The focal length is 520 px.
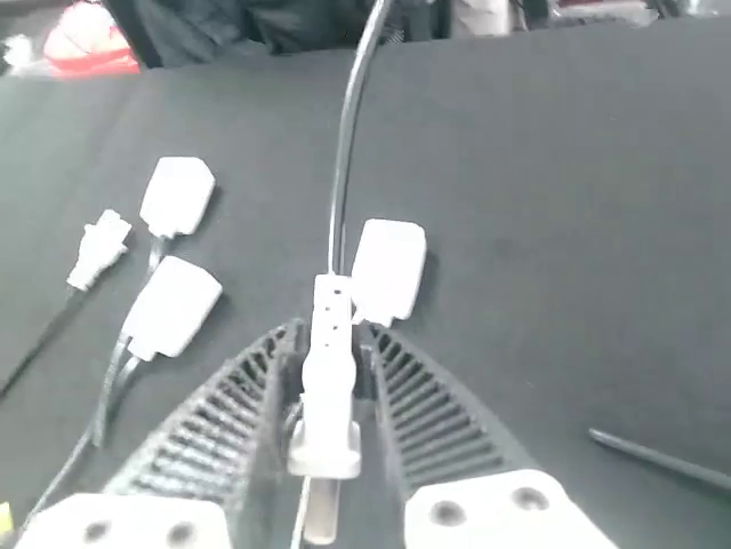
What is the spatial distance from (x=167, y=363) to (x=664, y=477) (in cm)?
23.5

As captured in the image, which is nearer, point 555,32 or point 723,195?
point 723,195

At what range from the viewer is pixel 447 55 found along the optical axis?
384mm

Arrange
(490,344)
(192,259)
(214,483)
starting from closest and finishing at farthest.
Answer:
(214,483), (490,344), (192,259)

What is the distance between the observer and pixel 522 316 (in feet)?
0.829

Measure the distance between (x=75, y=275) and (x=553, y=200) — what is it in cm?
28.5

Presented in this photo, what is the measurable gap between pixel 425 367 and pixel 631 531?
0.476ft

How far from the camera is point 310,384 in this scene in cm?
11.3

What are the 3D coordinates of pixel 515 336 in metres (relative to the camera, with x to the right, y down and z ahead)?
(0.075, 0.033, 0.247)

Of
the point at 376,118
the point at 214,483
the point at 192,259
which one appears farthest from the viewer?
the point at 376,118

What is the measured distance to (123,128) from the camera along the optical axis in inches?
16.34

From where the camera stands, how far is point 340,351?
4.68 inches

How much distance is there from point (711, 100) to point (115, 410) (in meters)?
0.377

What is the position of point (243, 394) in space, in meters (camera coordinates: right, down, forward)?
(-0.022, 0.025, 0.100)

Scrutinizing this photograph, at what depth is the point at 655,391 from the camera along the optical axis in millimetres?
221

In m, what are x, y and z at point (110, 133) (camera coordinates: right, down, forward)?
(-0.198, -0.106, 0.415)

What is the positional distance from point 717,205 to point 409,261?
0.528 ft

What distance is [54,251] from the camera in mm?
347

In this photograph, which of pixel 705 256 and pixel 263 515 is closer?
pixel 263 515

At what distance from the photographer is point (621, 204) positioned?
10.96 inches

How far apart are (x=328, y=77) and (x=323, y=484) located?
347 mm

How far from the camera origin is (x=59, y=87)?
0.476 meters

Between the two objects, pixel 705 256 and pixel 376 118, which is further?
pixel 376 118
